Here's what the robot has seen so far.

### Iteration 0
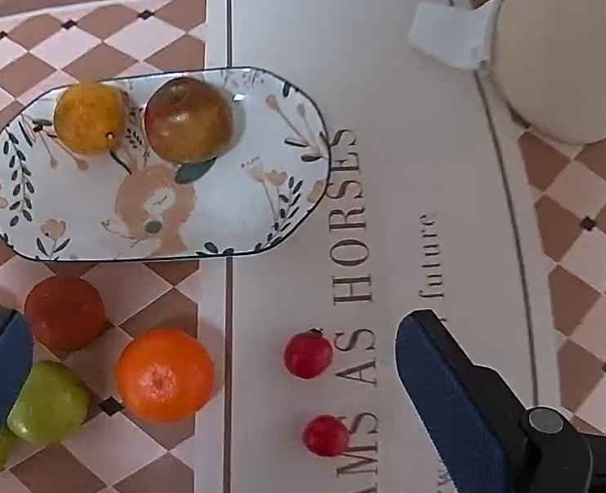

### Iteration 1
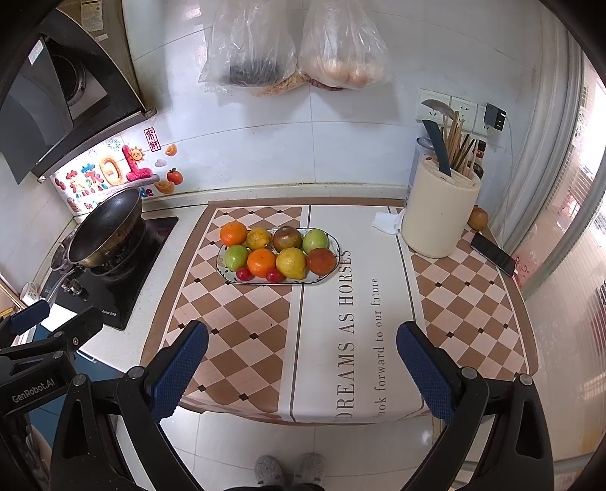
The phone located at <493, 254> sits 47.9 cm from the camera.
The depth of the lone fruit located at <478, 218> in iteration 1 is 52.1 cm.
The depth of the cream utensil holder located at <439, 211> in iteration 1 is 41.3 cm.
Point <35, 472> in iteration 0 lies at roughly 31.1 cm from the camera.
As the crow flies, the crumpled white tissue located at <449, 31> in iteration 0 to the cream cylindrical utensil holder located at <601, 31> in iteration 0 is 16.8 cm.
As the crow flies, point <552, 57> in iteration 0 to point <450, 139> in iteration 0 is 11.2 cm.
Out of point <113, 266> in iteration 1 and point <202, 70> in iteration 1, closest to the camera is point <202, 70> in iteration 1.
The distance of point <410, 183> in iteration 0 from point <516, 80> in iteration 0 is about 13.5 cm.
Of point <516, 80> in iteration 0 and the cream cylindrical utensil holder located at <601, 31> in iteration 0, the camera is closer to the cream cylindrical utensil holder located at <601, 31> in iteration 0.
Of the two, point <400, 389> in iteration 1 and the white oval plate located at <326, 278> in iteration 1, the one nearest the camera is point <400, 389> in iteration 1.
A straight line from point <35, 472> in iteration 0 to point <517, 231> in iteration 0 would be 41.3 cm long.
